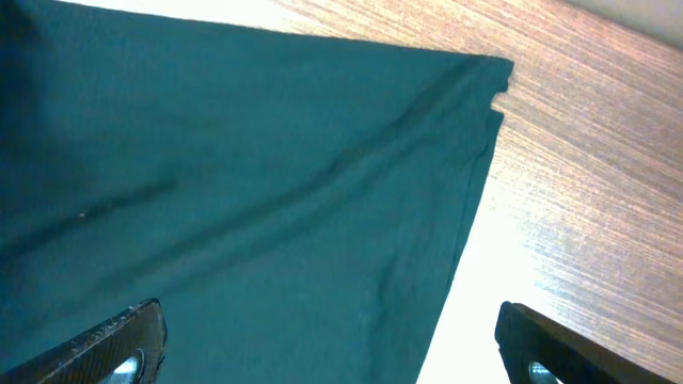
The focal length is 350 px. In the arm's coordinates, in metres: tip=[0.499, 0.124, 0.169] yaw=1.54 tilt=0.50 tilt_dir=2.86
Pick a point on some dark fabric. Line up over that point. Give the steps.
Dark fabric: pixel (245, 165)
Going straight down, the gripper lands at: (308, 248)
Offset right in the image: about -0.048 m
Offset up in the image: about 0.063 m
Image right, in the arm's axes = (cos(yaw), sin(yaw)) = (cos(1.54), sin(1.54)) = (0.031, 1.000)
Image up, in the arm's axes = (-sin(yaw), cos(yaw)) = (-1.000, 0.031)
Move = offset right * image right + offset up * image up = -0.048 * (0.031, 1.000) + 0.063 * (-1.000, 0.031) = (-0.064, -0.046) m
New position = tip + move = (0.499, 0.124) + (-0.064, -0.046) = (0.435, 0.078) m
Distance to move = sqrt((-0.064)^2 + (-0.046)^2) = 0.079 m
Lined up before moving (within 0.02 m)? 0.079 >= 0.02, so no
